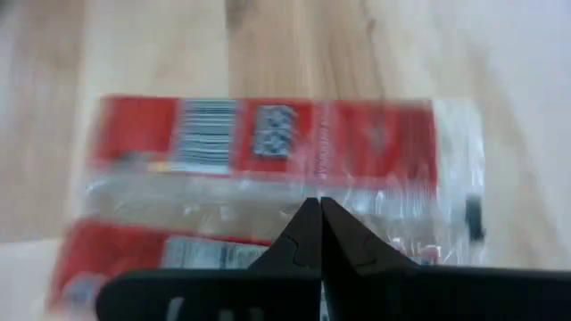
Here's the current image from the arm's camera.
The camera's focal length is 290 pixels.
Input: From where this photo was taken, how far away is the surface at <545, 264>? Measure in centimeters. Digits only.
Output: 11.4
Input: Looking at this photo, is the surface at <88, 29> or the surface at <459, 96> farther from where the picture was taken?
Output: surface at <88, 29>
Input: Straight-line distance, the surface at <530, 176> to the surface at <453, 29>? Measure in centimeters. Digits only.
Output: 8.2
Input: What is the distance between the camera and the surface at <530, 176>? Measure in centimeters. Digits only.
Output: 12.3
